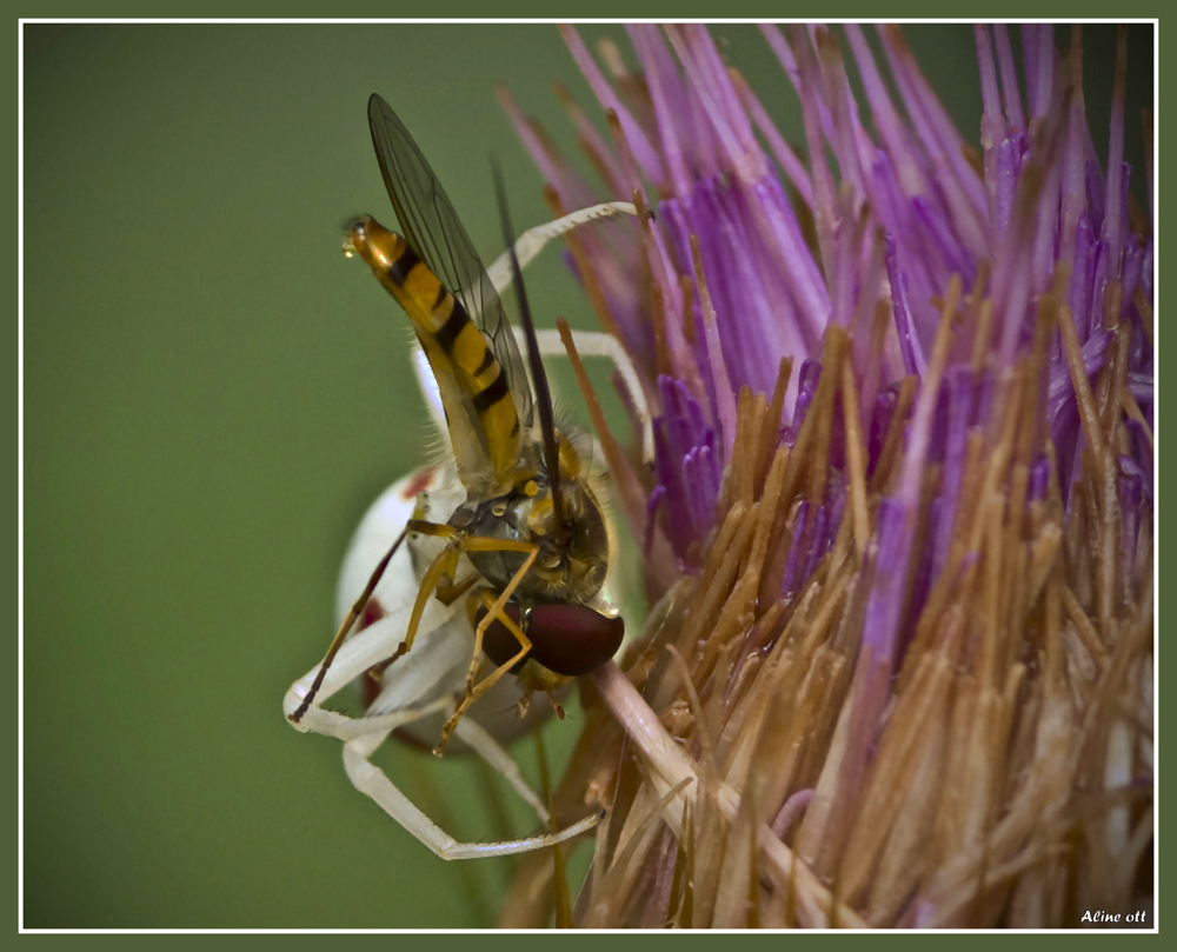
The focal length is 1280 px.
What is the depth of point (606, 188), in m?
0.031
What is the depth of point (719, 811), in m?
0.024
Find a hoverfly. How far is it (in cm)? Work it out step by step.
Location: (466, 513)
Edges: (390, 107), (466, 854)
Size in the image = sqrt((466 - 390)^2 + (854 - 107)^2) = 751 px
Real size ≈ 1.4 cm
Depth = focal length * real size / size in the image = 1280 * 1.4 / 751 = 2.4 cm
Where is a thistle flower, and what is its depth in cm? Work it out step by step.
Location: (871, 498)
Edges: (857, 32), (878, 921)
Size in the image = sqrt((878 - 857)^2 + (921 - 32)^2) = 889 px
Real size ≈ 1.7 cm
Depth = focal length * real size / size in the image = 1280 * 1.7 / 889 = 2.4 cm
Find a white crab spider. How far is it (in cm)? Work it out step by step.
Location: (438, 621)
Edges: (386, 810), (542, 226)
Size in the image = sqrt((542 - 386)^2 + (810 - 226)^2) = 604 px
Real size ≈ 1.3 cm
Depth = focal length * real size / size in the image = 1280 * 1.3 / 604 = 2.8 cm
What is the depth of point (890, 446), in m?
0.025
